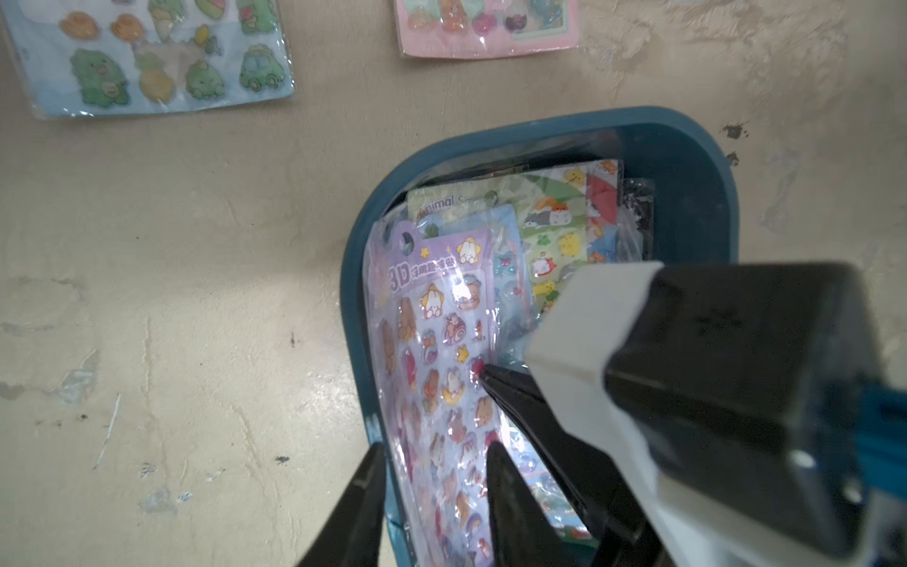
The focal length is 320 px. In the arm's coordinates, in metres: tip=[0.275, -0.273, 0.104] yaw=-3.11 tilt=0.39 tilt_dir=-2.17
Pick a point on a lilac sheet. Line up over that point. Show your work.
Lilac sheet: pixel (442, 344)
Going straight down, the gripper lands at: (413, 376)
Offset right in the picture ≈ 0.016 m
Offset up in the picture ≈ 0.009 m
Picture right, in the arm's axes = (cos(yaw), sin(yaw)) = (cos(-3.11), sin(-3.11)) = (-1.000, -0.032)
Picture up, in the arm's axes = (-sin(yaw), cos(yaw)) = (0.032, -1.000)
Move = offset right × picture right + offset up × picture up = 0.016 × (-1.000, -0.032) + 0.009 × (0.032, -1.000) = (-0.016, -0.010) m
Goal = tip + move = (0.275, -0.273) + (-0.016, -0.010) = (0.259, -0.283) m
Length of the move = √((-0.016)² + (-0.010)²) = 0.019 m
Lined up already (within 0.02 m)? 0.019 < 0.02, so yes
